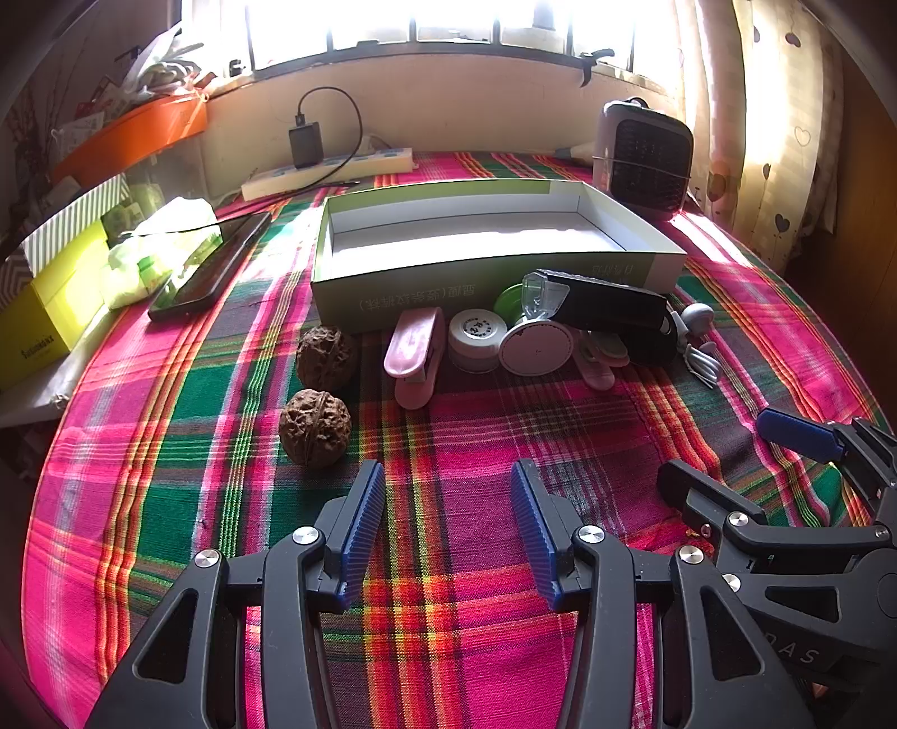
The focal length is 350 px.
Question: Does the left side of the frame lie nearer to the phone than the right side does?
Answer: yes

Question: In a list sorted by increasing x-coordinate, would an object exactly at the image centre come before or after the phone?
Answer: after

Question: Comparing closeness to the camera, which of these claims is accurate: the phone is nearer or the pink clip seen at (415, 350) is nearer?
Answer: the pink clip is nearer

